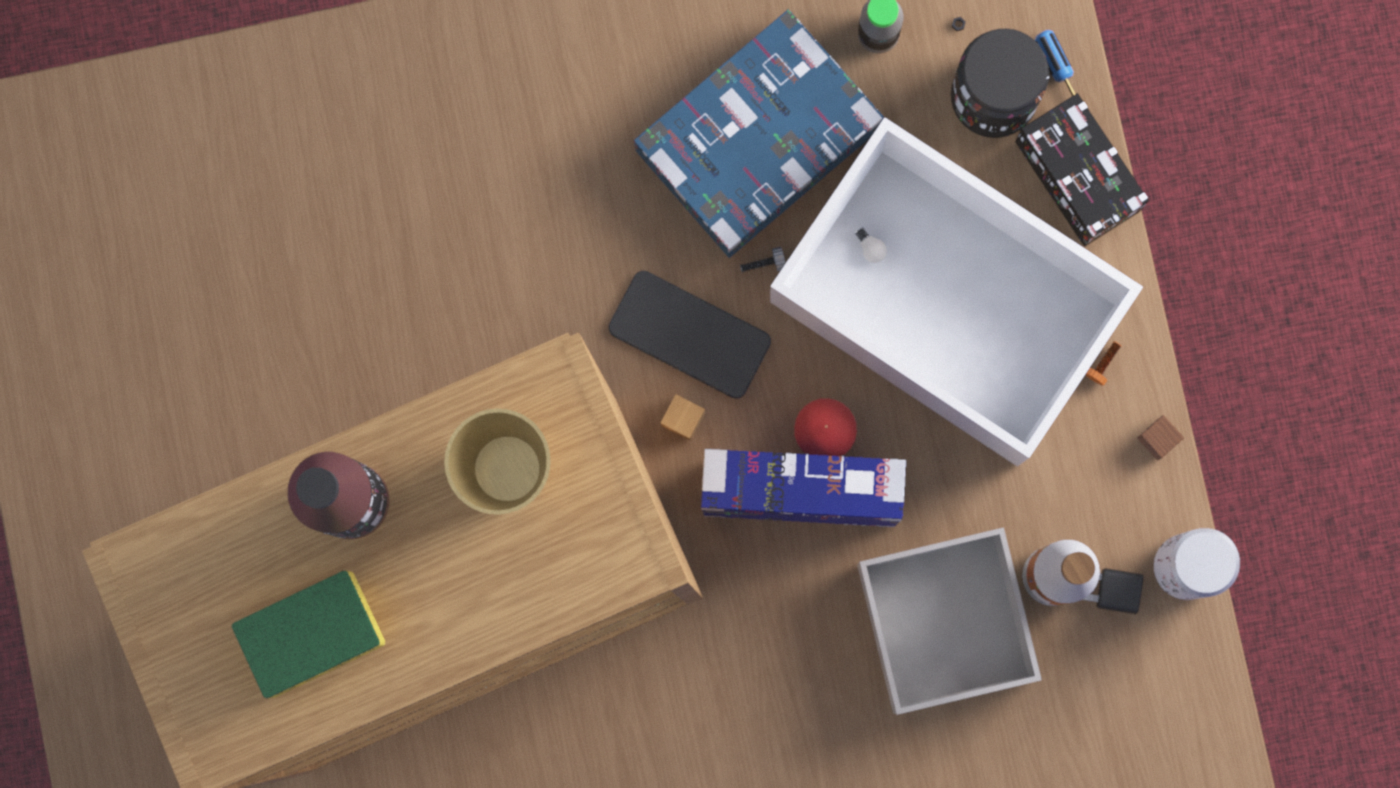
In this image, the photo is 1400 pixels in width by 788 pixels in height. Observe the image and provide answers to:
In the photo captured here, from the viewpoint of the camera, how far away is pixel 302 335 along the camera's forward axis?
9.161 ft

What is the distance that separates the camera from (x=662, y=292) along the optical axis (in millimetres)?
2780

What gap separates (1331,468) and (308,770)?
1519 mm

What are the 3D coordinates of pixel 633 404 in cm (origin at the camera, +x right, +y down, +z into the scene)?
(-6.7, 1.1, 277.8)

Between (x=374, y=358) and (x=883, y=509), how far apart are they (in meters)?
0.556

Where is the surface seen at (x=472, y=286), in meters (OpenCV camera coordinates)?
(-0.232, -0.110, 2.793)

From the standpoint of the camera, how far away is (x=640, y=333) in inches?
109.32

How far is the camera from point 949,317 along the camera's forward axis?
9.110 ft

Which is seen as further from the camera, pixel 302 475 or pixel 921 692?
pixel 921 692

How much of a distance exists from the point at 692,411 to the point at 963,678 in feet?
1.248

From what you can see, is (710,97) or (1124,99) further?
(1124,99)

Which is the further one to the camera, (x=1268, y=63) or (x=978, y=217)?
(x=1268, y=63)

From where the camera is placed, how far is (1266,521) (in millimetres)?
3559

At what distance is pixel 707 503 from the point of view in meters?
2.612

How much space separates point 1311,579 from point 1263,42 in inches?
27.94

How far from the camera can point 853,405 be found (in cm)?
277.3

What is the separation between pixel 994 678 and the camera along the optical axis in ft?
8.991
